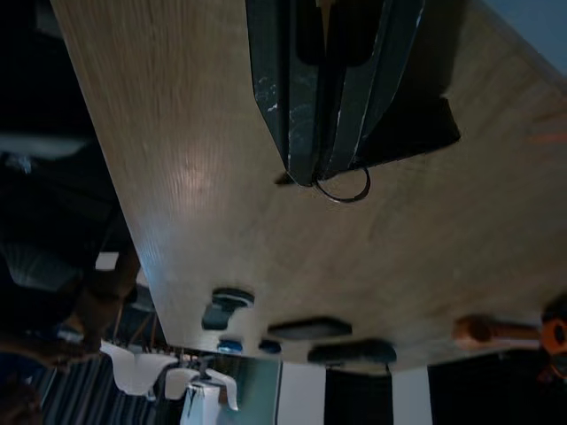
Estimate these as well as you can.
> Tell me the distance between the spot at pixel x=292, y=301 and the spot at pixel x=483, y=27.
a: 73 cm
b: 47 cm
b
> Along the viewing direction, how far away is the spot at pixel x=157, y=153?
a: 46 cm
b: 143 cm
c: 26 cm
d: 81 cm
c
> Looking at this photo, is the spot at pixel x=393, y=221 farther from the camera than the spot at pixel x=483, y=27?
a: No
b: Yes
b
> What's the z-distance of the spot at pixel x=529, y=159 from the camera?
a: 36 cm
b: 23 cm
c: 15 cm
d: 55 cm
b
